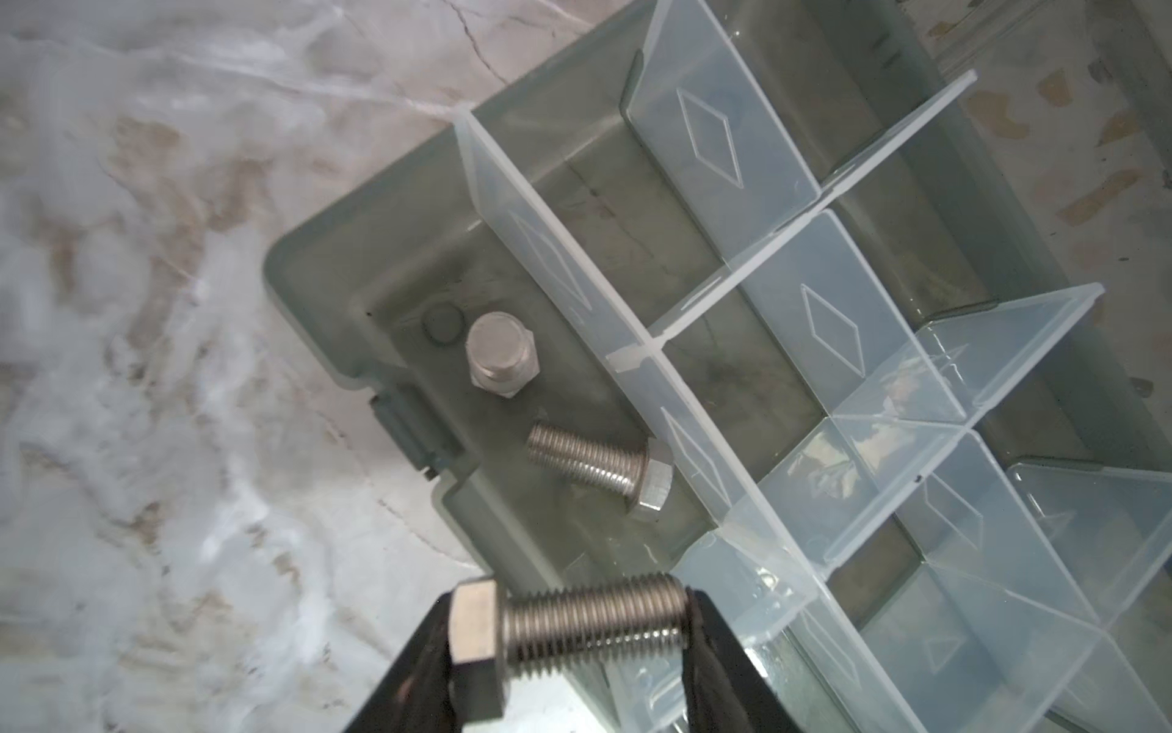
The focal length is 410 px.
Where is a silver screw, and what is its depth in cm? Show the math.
Pixel: (616, 469)
Edges: (543, 422), (669, 489)
Size in the image = √((669 - 543)² + (489 - 422)²) = 143 px
Physical size ≈ 4.7 cm
Depth = focal length · physical size / size in the image = 410 · 4.7 / 143 = 13.5 cm
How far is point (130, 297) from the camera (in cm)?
13.9
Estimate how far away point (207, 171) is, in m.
0.144
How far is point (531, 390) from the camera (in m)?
0.154
